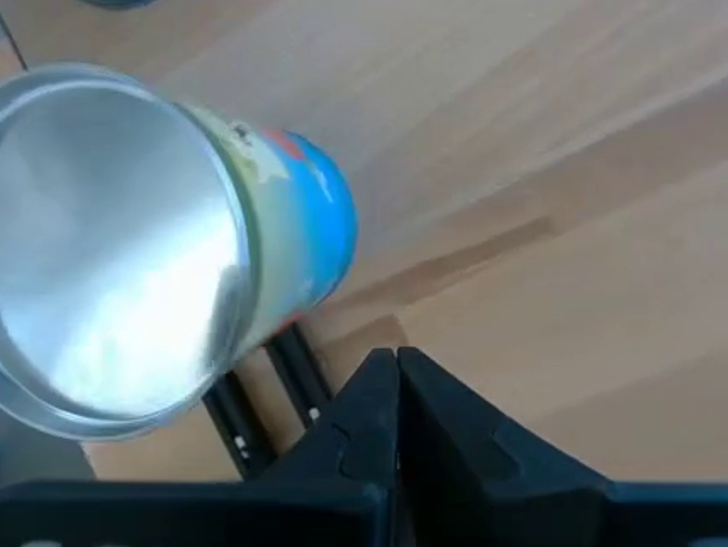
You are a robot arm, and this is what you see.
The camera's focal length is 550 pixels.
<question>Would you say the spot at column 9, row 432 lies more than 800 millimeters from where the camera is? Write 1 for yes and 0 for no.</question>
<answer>1</answer>
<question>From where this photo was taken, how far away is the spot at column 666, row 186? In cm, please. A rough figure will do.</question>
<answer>31 centimeters</answer>
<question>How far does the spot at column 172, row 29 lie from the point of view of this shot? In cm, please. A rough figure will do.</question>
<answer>19 centimeters</answer>
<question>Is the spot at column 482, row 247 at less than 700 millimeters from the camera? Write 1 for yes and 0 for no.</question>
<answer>1</answer>
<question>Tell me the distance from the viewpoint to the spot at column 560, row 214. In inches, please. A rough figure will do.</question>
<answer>12 inches</answer>
